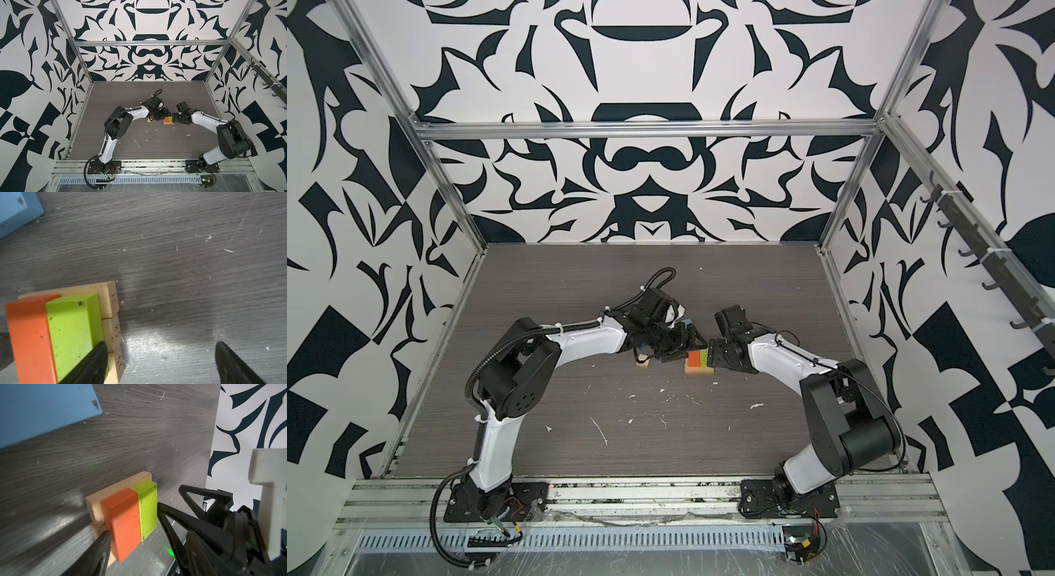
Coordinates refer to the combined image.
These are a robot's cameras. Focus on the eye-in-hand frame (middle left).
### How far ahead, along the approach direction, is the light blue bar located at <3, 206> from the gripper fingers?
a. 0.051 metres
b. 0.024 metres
a

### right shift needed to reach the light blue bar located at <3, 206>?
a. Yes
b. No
b

